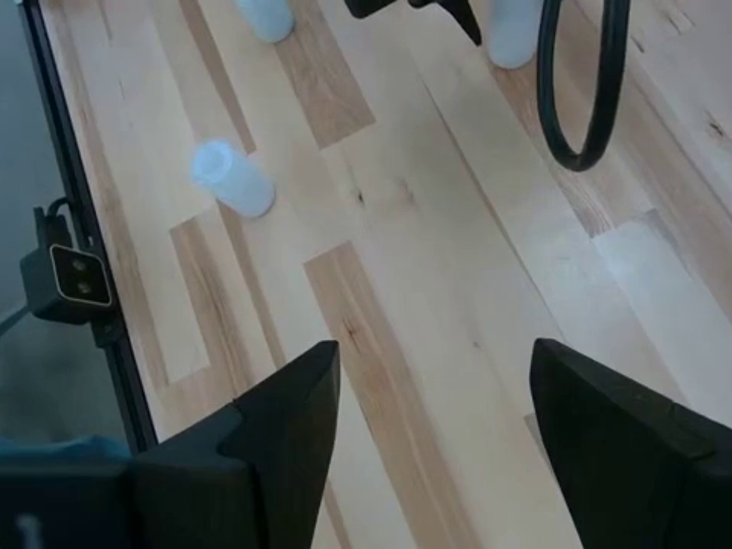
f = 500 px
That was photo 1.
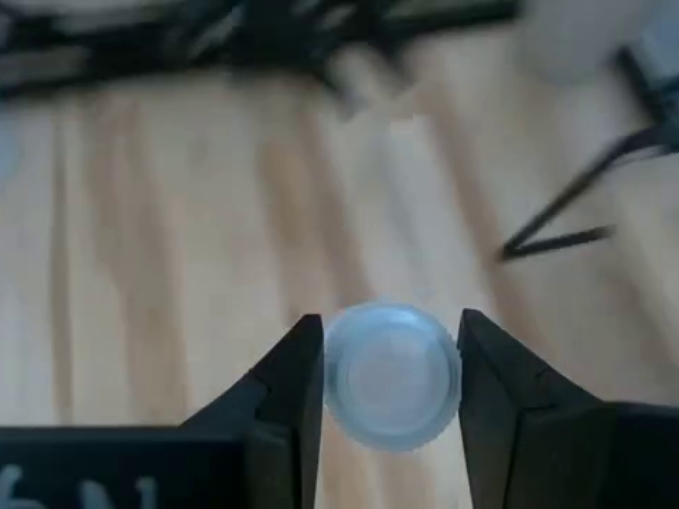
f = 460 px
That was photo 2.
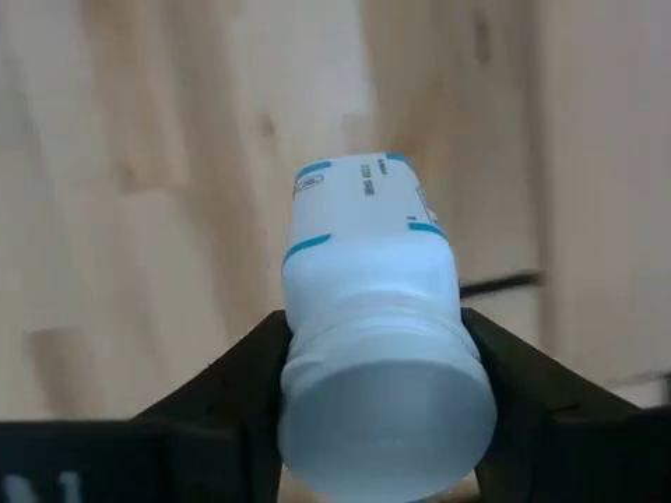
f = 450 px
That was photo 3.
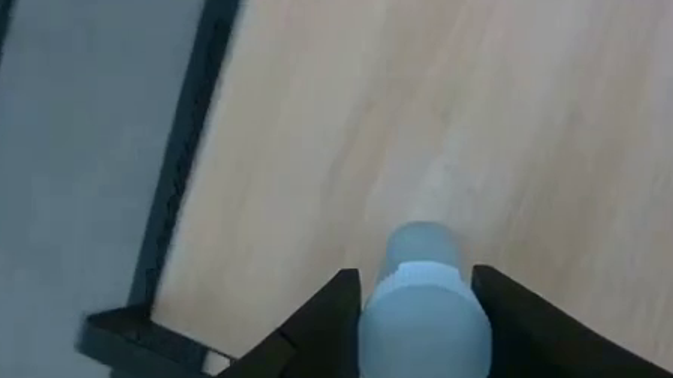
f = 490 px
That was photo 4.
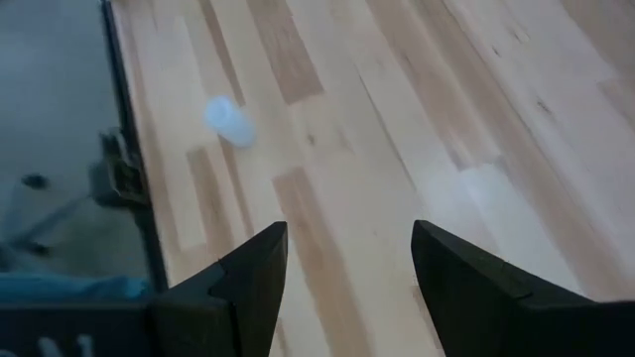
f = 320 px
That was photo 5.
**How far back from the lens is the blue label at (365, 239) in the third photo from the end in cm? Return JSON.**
{"estimate_cm": 9.0}

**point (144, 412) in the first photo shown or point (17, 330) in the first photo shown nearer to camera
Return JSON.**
{"estimate": "point (144, 412) in the first photo shown"}

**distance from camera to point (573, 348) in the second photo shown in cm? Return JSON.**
{"estimate_cm": 38.9}

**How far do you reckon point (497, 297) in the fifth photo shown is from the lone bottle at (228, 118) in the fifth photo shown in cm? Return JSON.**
{"estimate_cm": 29.1}

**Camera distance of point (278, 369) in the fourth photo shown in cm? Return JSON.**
{"estimate_cm": 6.2}

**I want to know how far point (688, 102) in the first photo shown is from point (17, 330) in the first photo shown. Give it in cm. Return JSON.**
{"estimate_cm": 158.9}

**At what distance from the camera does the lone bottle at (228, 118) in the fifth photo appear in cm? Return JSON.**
{"estimate_cm": 31.1}

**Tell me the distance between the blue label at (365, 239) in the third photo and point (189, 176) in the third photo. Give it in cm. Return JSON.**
{"estimate_cm": 23.7}

